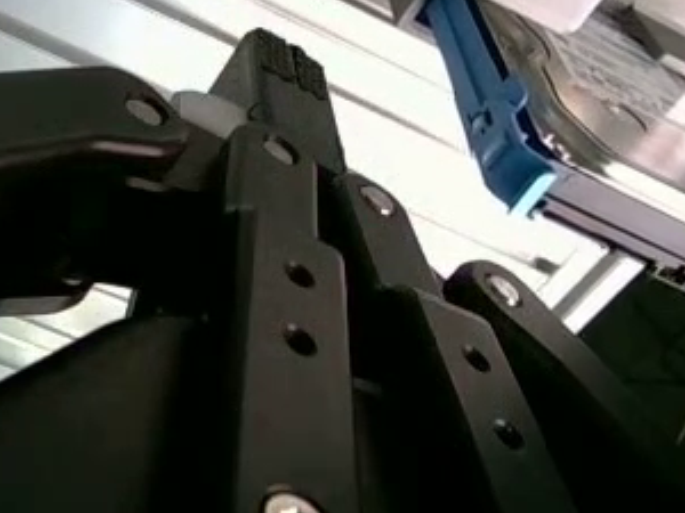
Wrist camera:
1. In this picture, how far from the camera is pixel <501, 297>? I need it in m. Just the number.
0.125
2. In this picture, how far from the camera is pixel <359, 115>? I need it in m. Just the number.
0.407
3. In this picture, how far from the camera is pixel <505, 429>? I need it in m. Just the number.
0.093
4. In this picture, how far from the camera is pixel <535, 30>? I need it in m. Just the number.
0.297
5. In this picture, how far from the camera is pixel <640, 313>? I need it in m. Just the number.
1.651
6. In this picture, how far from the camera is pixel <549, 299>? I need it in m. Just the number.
0.483
